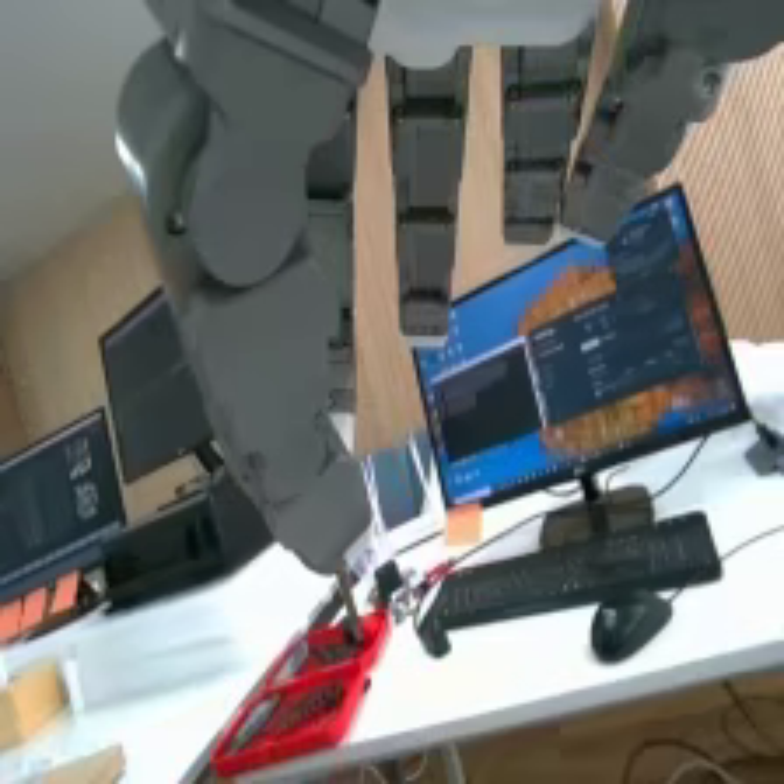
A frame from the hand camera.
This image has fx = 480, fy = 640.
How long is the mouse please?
9.6 centimetres
